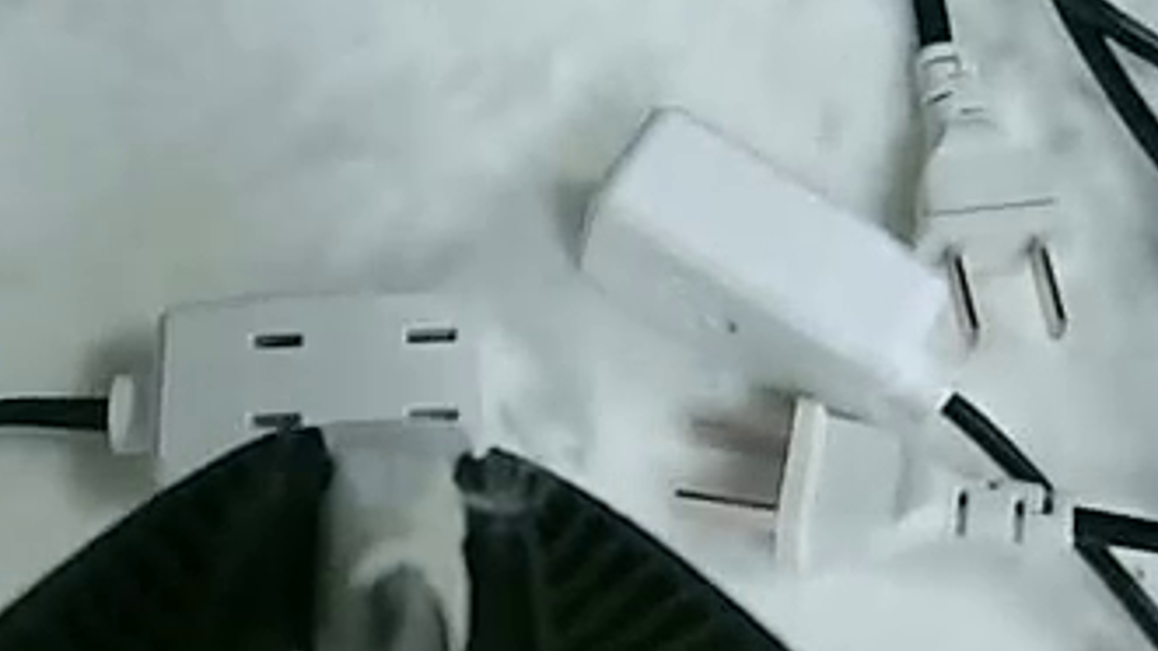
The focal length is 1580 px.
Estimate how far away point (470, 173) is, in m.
0.253
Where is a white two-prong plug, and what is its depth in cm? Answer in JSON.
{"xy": [379, 582], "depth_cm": 12.3}
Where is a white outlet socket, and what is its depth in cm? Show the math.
Location: (309, 372)
Endpoints: (111, 402), (474, 348)
Size in pixels = √((474 − 111)² + (402 − 348)²) = 367 px
True size ≈ 5.5 cm
Distance = focal length × true size / size in pixels = 1580 × 5.5 / 367 = 23.7 cm
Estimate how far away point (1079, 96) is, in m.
0.254
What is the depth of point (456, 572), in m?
0.122
